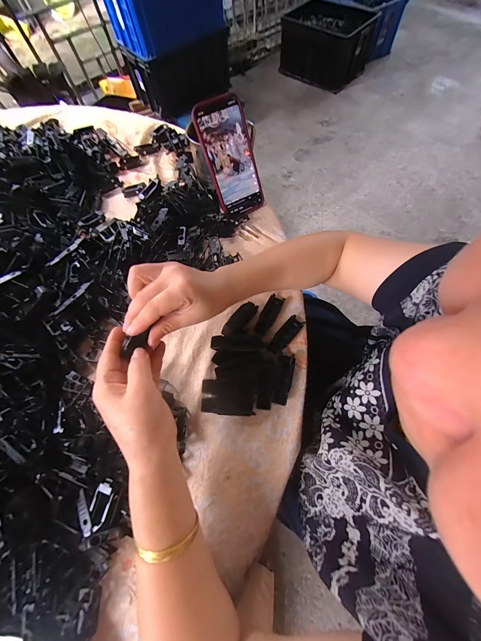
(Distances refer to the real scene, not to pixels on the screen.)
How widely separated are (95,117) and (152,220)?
356mm

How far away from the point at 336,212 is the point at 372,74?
4.120 feet

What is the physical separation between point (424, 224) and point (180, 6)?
149.6 cm

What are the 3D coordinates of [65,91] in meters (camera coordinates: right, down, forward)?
(-0.839, -1.099, 1.190)

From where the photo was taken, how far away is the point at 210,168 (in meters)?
0.387

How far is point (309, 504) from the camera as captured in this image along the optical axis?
0.275 m

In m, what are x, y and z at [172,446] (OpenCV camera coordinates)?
(-0.065, 0.121, 0.237)

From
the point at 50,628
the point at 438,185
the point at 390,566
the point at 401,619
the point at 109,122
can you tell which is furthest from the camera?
the point at 438,185

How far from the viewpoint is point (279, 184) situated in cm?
142.8

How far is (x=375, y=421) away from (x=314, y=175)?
60.34 inches

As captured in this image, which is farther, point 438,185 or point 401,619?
point 438,185

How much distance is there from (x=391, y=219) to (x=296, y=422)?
4.922 ft

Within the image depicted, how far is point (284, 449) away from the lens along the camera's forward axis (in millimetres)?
299

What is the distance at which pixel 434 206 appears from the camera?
1.463 m

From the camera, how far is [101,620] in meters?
0.247

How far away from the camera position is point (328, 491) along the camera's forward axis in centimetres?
26.8

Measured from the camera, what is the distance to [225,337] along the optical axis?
0.333 m

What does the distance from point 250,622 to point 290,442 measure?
0.806 m

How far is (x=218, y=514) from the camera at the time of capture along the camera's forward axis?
10.94 inches

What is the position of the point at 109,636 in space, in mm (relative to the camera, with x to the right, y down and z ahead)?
(-128, 310, 243)

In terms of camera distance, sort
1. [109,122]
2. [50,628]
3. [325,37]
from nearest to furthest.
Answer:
1. [50,628]
2. [109,122]
3. [325,37]

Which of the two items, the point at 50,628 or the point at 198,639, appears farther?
the point at 50,628

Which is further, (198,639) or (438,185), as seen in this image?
(438,185)
